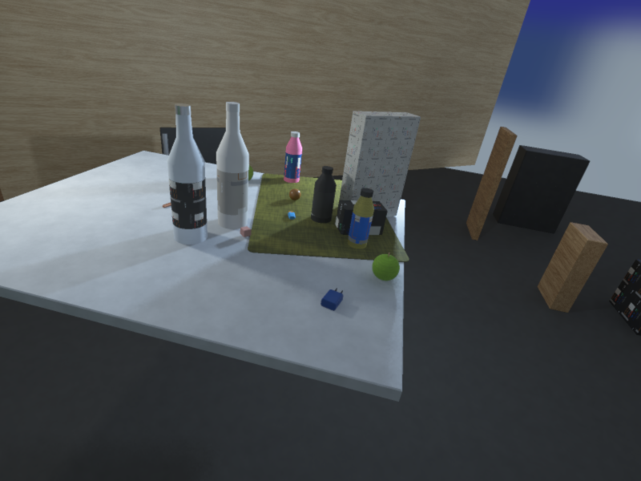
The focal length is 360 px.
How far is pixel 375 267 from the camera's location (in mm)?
771

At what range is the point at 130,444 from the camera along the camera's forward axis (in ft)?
4.318

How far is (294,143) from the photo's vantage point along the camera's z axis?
1.194m

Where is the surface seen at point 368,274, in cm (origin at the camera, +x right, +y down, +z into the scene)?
(11.0, 7.7, 80.5)

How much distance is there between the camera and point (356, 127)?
2.986ft

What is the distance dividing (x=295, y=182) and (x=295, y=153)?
10.4 cm

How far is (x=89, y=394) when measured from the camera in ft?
4.815

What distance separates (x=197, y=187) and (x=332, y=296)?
1.230ft

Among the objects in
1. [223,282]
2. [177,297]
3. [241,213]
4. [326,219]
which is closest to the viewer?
[177,297]

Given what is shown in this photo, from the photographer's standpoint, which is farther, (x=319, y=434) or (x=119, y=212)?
(x=319, y=434)

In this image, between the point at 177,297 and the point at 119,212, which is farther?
the point at 119,212

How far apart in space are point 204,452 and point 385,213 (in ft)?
3.656

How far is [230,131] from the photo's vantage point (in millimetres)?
815

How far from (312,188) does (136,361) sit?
1173mm

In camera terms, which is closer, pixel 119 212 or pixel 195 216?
pixel 195 216

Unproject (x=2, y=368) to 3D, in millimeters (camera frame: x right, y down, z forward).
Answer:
(-1362, 548, 1526)

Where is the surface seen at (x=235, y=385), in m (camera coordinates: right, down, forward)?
(-0.378, 0.647, 1.591)

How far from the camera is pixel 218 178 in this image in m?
0.861

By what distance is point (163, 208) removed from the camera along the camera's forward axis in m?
0.970

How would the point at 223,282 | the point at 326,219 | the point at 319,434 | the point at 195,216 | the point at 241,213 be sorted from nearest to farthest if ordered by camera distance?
the point at 223,282, the point at 195,216, the point at 241,213, the point at 326,219, the point at 319,434

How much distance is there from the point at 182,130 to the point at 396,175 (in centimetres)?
58.3

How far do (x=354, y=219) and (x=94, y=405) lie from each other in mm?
1345

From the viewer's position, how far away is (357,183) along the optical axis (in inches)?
37.80
